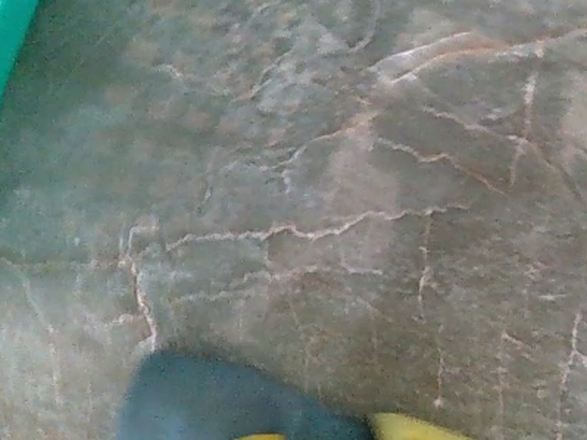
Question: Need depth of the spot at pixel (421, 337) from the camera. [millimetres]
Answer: about 89 mm

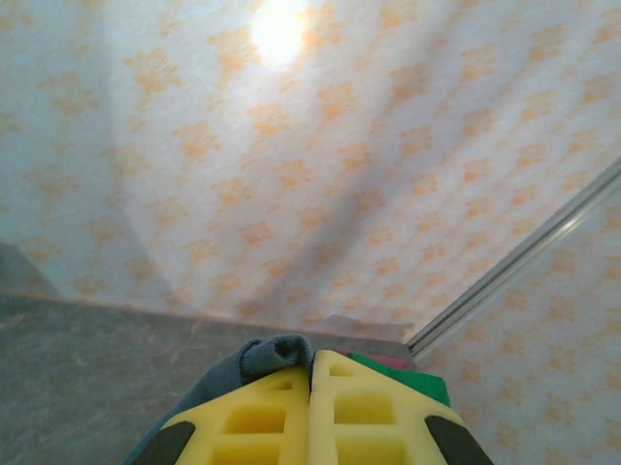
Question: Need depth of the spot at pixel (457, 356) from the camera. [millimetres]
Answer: about 907 mm

